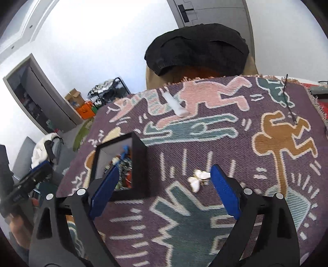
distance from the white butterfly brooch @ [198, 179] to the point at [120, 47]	176.8 centimetres
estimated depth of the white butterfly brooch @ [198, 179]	19.2 centimetres
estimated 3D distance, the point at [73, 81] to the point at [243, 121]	260.2 centimetres
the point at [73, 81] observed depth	178.3 centimetres
